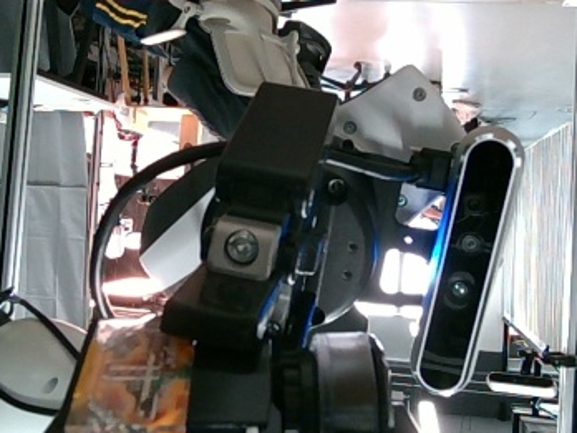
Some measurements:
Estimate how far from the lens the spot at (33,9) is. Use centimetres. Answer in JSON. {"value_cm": 137.0}
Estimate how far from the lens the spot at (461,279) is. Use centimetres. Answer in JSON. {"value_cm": 25.0}
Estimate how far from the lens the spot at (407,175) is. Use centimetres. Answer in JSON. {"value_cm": 25.8}
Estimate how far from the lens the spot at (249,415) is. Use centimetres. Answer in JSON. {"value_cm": 13.6}
